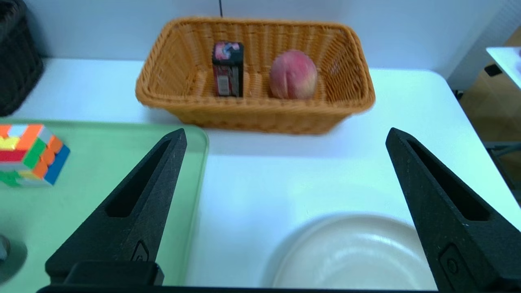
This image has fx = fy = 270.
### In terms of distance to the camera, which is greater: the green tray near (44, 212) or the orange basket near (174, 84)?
The orange basket is the more distant one.

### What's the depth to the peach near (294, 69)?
It's 35.7 centimetres away.

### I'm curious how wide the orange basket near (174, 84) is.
17.3 centimetres

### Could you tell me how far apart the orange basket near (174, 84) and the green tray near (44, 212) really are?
About 23.0 centimetres.

